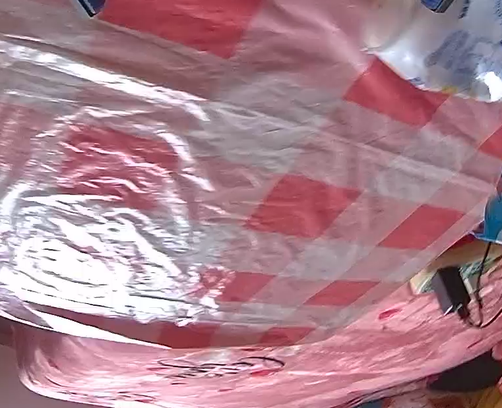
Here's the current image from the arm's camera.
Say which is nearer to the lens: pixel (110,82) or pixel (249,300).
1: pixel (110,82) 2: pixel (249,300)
1
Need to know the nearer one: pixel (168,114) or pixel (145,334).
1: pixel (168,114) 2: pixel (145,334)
1
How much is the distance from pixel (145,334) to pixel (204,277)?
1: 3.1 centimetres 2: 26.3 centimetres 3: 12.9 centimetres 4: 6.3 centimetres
3
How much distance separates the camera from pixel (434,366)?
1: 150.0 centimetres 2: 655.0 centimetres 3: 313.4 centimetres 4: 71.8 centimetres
1
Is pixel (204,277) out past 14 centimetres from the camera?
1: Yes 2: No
1
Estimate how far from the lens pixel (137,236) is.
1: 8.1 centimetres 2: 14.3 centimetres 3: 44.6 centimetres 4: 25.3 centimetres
4
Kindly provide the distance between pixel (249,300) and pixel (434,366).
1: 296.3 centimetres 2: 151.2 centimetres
2
